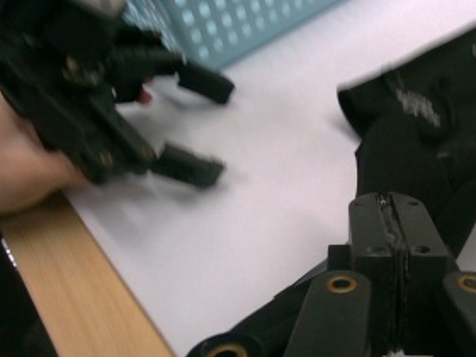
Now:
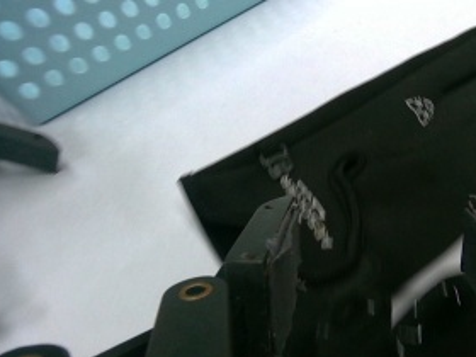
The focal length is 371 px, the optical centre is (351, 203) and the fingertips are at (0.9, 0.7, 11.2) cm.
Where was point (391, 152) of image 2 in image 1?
[467, 76]
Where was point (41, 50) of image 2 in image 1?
[215, 24]
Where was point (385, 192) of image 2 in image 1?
[466, 96]
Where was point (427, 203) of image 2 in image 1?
out of view
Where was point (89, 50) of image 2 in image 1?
[240, 26]
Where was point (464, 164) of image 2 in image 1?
out of view
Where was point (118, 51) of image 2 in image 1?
[256, 29]
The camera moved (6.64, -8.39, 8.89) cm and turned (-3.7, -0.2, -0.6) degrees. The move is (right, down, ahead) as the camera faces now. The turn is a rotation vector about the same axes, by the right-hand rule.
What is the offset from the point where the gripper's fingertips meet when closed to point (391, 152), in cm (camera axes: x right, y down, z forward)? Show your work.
Match in image 1: (467, 76)
Lens distortion: small
With the camera's turn undone = (467, 76) rotated by (3.7, 0.2, 0.6) degrees = (473, 50)
Disparity in y = 50 - 152 = -102 px
Pixels from centre = 50 - 203 = -153 px
Depth = (focal length * move down - pixels from centre * move ahead) / disparity = (371 * (-8.39) - (-153) * 8.89) / (-102) = (-3112.69 - (-1360.17)) / (-102) = -1752.52 / (-102) = 17.2 cm
Right of the camera = (x - centre x) * depth / focal length = (391 - 351) * 17.2 / 371 = 1.9 cm
Down from the camera = (y - centre y) * depth / focal length = (152 - 203) * 17.2 / 371 = -2.4 cm
Offset = (right, down, depth) - fingertips = (1.9, -2.4, 17.2) - (0.9, 0.7, 11.2) = (1.0, -3.1, 6.0) cm
Would the fingertips close on that exact spot? no
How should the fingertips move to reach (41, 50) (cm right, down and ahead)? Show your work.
Match in image 1: (215, 24)
Lens distortion: small
With the camera's turn undone = (215, 24) rotated by (3.7, 0.2, 0.6) degrees = (214, -8)
Disparity in x = 214 - 41 = 173 px
Pixels from centre = 214 - 351 = -137 px
Depth = (focal length * move right - pixels from centre * move ahead) / disparity = (371 * 6.64 - (-137) * 8.89) / 173 = (2463.44 - (-1217.93)) / 173 = 3681.37 / 173 = 21.3 cm
Right of the camera: about -18.0 cm
Down from the camera: about -8.9 cm
Offset = (right, down, depth) - fingertips = (-18.0, -8.9, 21.3) - (0.9, 0.7, 11.2) = (-18.9, -9.6, 10.1) cm
Would the fingertips close on that exact spot? no
